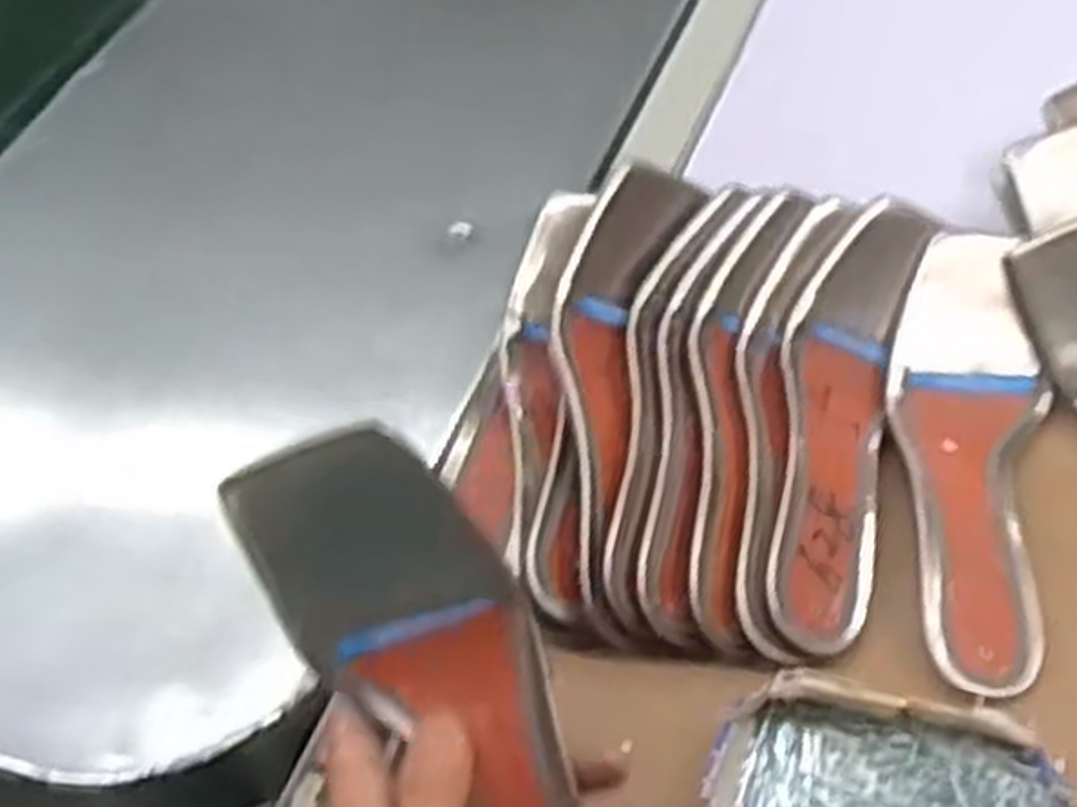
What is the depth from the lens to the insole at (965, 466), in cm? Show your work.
Edge pixels: (968, 232), (968, 697)
Physical size parallel to the image plane ≈ 20.4 cm
Size in the image = 697 − 232 = 465 px
Focal length ≈ 1330 px
Distance from the camera = focal length × physical size ÷ size in the image = 1330 × 20.4 ÷ 465 = 58.3 cm
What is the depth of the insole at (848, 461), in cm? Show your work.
Edge pixels: (880, 203), (792, 658)
Physical size parallel to the image plane ≈ 20.8 cm
Size in the image = √((880 − 792)² + (658 − 203)²) = 463 px
Distance from the camera = focal length × physical size ÷ size in the image = 1330 × 20.8 ÷ 463 = 59.7 cm
